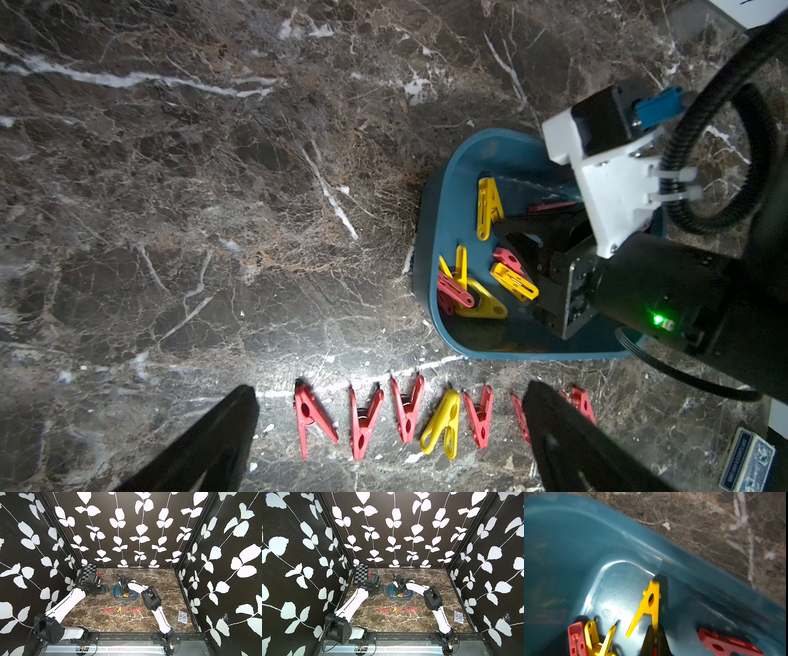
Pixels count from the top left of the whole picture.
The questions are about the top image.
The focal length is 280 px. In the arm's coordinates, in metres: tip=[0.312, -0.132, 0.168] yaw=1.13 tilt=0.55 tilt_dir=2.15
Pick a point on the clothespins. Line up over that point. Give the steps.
Clothespins: at (364, 423)
Where the gripper would land: (332, 299)
Error right in the image ≈ 0.026 m
Error up in the image ≈ -0.104 m
Image right, in the arm's axes = (cos(yaw), sin(yaw)) = (cos(1.13), sin(1.13)) = (0.427, 0.904)
Image up, in the arm's axes = (-sin(yaw), cos(yaw)) = (-0.904, 0.427)
Move = error right · image right + error up · image up = 0.026 · (0.427, 0.904) + (-0.104) · (-0.904, 0.427) = (0.105, -0.021) m
New position = tip + move = (0.312, -0.132) + (0.105, -0.021) = (0.417, -0.153) m
Length of the move = √(0.105² + (-0.021)²) = 0.107 m
Lined up already (within 0.02 m)? 0.107 ≥ 0.02, so no
